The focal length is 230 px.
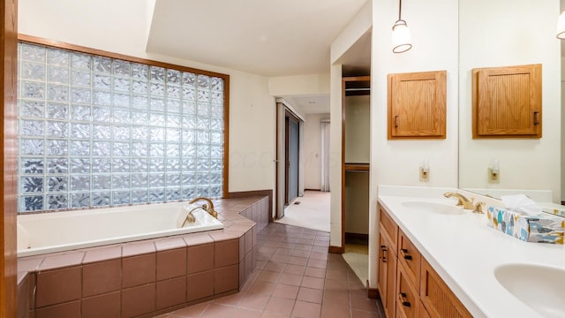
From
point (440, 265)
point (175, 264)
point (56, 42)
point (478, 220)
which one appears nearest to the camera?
point (440, 265)

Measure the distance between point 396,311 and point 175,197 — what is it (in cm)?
260

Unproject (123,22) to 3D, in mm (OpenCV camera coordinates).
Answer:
(-1757, -1504, 2535)

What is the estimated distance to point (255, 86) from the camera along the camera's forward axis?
353cm

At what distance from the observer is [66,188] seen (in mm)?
2307

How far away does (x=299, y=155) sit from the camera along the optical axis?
6051mm

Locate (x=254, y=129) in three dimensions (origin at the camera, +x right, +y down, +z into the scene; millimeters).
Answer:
(-427, -454, 3531)

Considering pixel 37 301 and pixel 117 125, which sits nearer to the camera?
pixel 37 301

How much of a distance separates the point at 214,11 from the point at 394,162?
1.94m

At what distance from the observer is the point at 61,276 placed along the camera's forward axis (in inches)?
52.1

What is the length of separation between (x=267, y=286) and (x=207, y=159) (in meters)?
1.84

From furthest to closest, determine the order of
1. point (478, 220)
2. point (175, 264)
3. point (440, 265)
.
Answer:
point (175, 264), point (478, 220), point (440, 265)

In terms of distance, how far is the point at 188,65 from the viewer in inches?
118

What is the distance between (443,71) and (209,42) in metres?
2.25

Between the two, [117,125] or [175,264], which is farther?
[117,125]

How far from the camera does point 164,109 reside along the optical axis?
2.81 meters

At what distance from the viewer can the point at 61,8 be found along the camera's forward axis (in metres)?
2.25

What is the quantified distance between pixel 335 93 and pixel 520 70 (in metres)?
1.56

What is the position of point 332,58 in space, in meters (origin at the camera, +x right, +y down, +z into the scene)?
(0.55, -1.10, 2.52)

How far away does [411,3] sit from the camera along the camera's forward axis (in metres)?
1.67

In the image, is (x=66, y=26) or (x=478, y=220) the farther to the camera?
(x=66, y=26)

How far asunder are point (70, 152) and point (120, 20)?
59.3 inches

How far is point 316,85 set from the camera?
11.3ft
